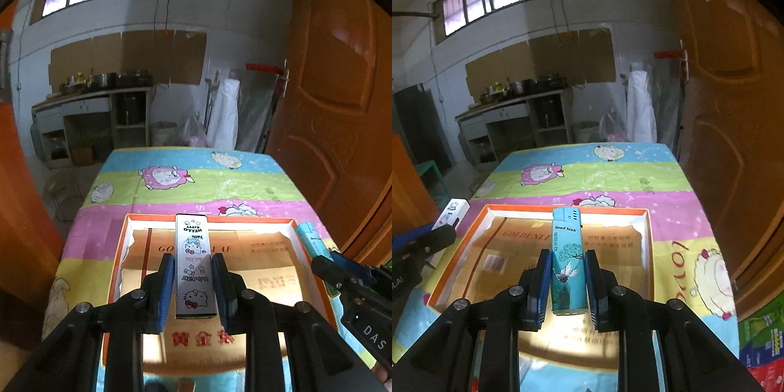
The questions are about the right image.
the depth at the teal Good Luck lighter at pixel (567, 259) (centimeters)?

11.5 centimetres

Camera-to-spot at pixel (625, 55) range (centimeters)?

156.3 centimetres

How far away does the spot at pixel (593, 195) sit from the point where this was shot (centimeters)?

37.5 centimetres

